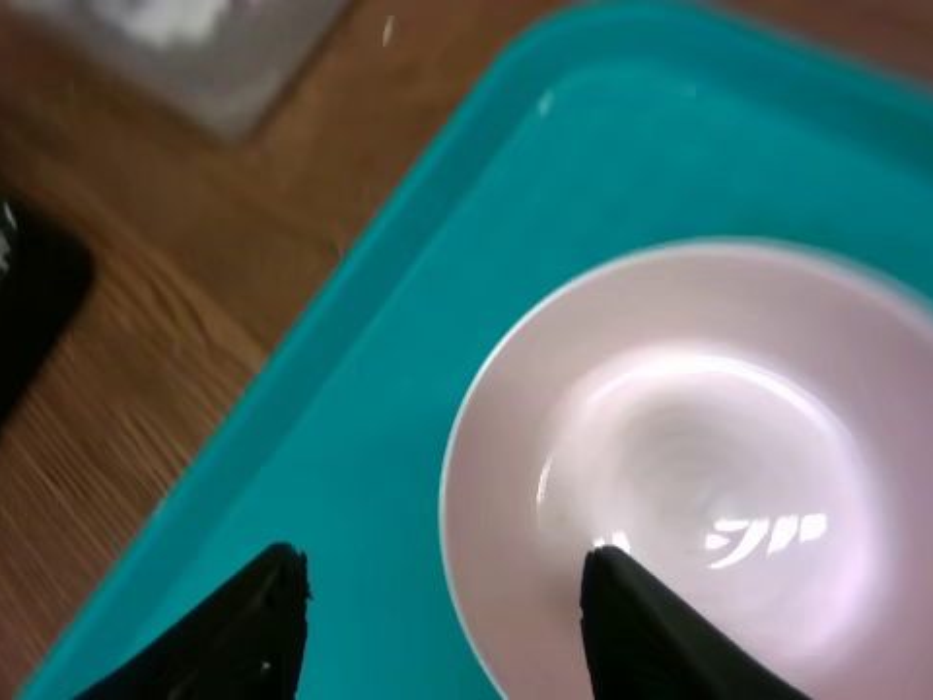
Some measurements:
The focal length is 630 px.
Follow the gripper's pointing line: does it get within 2 inches of the teal serving tray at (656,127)? Yes or no? No.
Distance of the white bowl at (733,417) from the gripper fingertips? Approximately 4.1 inches.
fingertips to the teal serving tray, forward component along the approach axis only? Approximately 5.8 inches.
